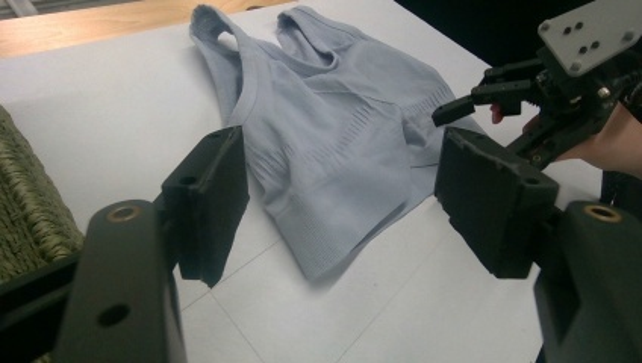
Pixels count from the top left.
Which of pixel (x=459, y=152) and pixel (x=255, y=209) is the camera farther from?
Pixel (x=255, y=209).

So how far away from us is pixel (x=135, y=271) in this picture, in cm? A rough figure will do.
About 6 cm.

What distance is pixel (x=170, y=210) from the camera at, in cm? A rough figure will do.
About 8 cm.

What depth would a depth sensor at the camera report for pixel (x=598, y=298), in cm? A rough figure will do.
About 6 cm.

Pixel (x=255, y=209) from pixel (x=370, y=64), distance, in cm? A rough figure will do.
About 23 cm.

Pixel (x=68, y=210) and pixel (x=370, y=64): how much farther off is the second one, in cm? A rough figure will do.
About 17 cm.

